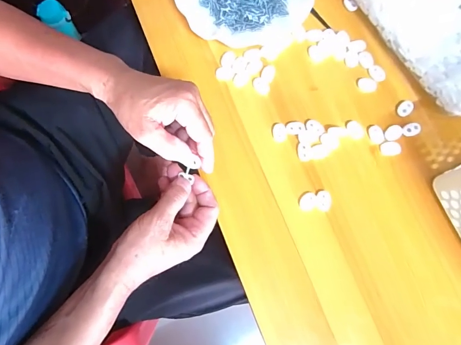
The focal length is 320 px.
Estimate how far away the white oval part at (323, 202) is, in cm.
38.8
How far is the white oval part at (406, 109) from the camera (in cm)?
41.2
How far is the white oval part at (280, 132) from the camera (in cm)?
40.7
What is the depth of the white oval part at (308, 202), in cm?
38.9
